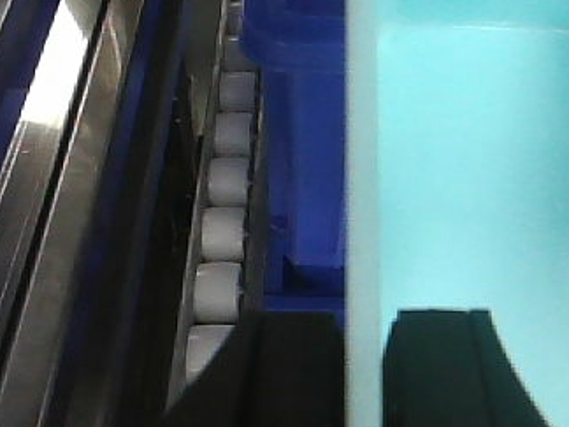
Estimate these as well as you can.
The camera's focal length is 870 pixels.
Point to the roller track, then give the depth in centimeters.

(218,243), 50.9 cm

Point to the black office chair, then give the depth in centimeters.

no black office chair visible

